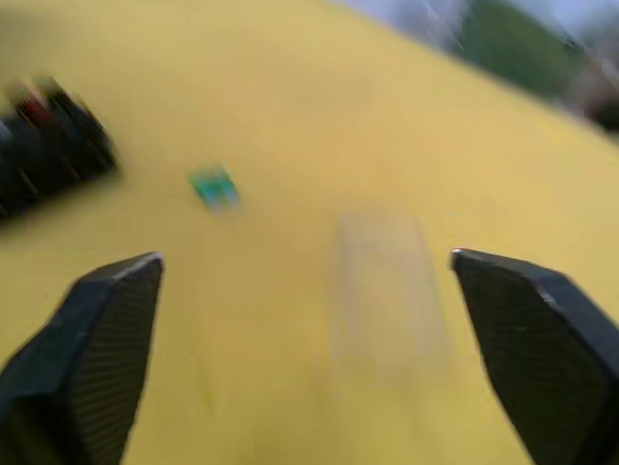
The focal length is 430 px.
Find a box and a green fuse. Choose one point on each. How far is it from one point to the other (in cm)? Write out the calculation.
Box: pixel (20, 147), depth ≈ 16.8 cm
Green fuse: pixel (213, 186), depth ≈ 21.0 cm
Gap in the image plane ≈ 7.3 cm
Depth gap = 21.0 − 16.8 = 4.2 cm
Distance = √(gap in the image plane² + depth gap²) = √(7.3² + 4.2²) = 8.4 cm
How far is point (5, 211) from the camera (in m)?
0.169
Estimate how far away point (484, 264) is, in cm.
8.9
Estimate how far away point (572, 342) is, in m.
0.062
